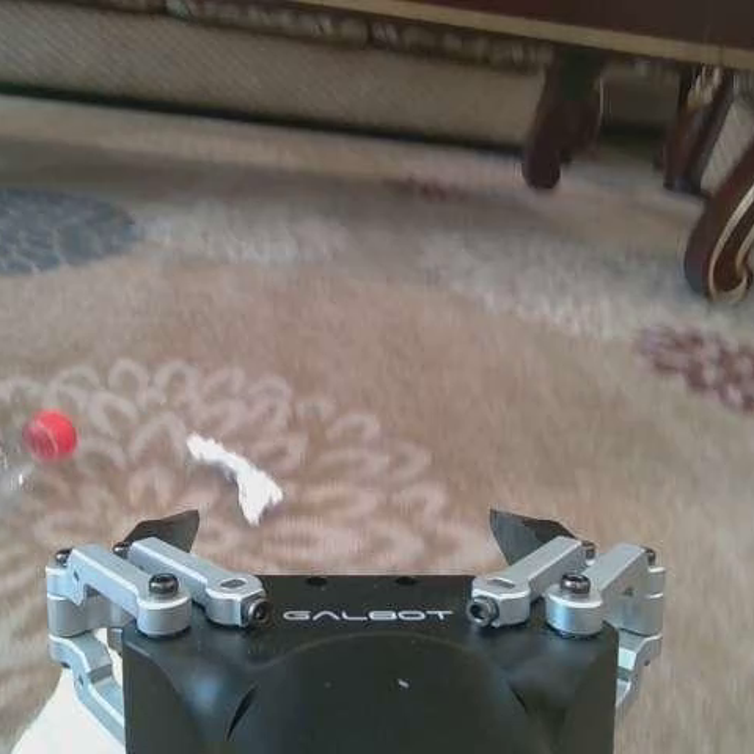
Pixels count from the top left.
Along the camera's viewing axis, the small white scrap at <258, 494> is 0.417 m out.
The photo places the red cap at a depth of 0.392 m.
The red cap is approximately 0.033 m in width.
